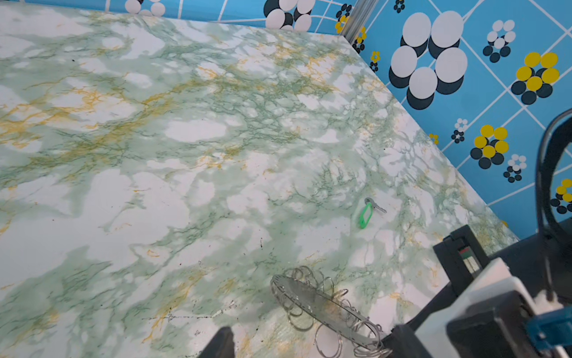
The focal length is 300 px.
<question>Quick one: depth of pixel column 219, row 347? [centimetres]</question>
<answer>8.4 cm</answer>
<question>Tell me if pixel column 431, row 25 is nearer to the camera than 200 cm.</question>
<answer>yes</answer>
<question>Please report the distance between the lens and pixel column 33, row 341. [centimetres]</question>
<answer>24.6 cm</answer>
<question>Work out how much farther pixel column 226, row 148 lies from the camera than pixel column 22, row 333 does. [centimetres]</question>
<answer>18.6 cm</answer>
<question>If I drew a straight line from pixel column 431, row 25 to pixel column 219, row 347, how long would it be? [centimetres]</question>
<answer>84.6 cm</answer>
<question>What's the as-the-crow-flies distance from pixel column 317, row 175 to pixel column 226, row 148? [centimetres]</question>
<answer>14.9 cm</answer>
